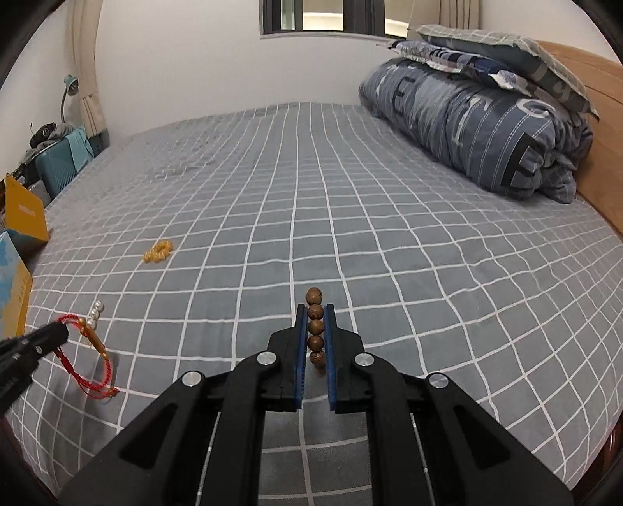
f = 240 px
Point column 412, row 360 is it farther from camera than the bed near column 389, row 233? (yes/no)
no
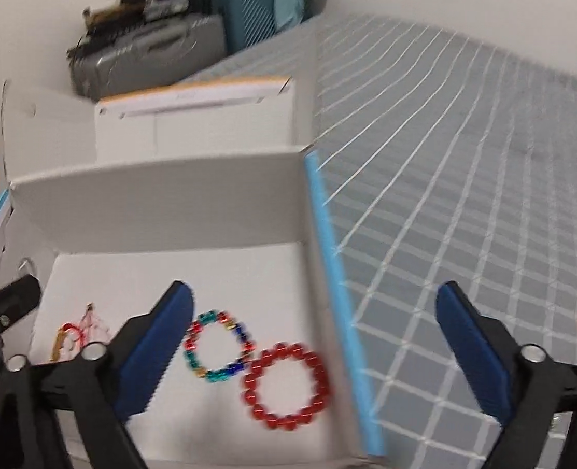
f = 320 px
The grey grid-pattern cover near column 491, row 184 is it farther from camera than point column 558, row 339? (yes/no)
yes
